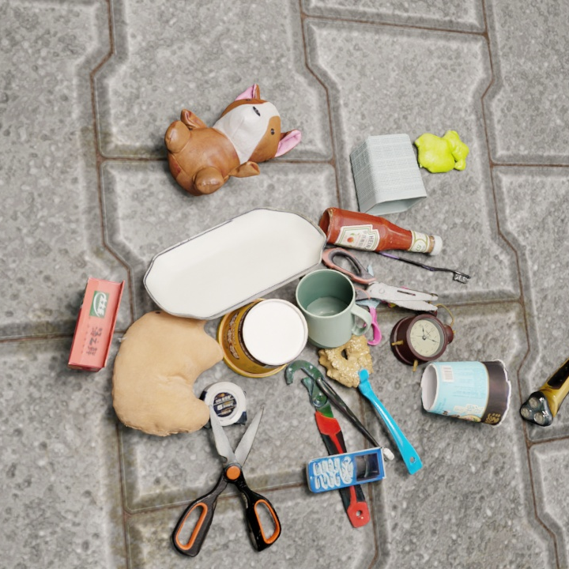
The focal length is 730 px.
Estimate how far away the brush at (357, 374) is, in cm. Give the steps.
Edge pixels: (350, 338), (412, 473)
Real size across the view ≈ 23.1 cm
Size in the image = √((412 - 350)² + (473 - 338)²) = 149 px
Distance = focal length · real size / size in the image = 730 · 23.1 / 149 = 113.2 cm
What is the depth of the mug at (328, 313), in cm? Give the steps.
Edge pixels: (310, 272), (347, 342)
Real size across the view ≈ 11.6 cm
Size in the image = √((347 - 310)² + (342 - 272)²) = 79 px
Distance = focal length · real size / size in the image = 730 · 11.6 / 79 = 107.2 cm
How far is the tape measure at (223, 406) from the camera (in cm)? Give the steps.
Edge pixels: (199, 397), (245, 397)
Real size across the view ≈ 6.6 cm
Size in the image = 245 - 199 = 46 px
Distance = focal length · real size / size in the image = 730 · 6.6 / 46 = 104.7 cm
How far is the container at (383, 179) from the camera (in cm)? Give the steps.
Edge pixels: (380, 135), (394, 213)
Real size across the view ≈ 12.8 cm
Size in the image = √((394 - 380)² + (213 - 135)²) = 79 px
Distance = focal length · real size / size in the image = 730 · 12.8 / 79 = 118.3 cm
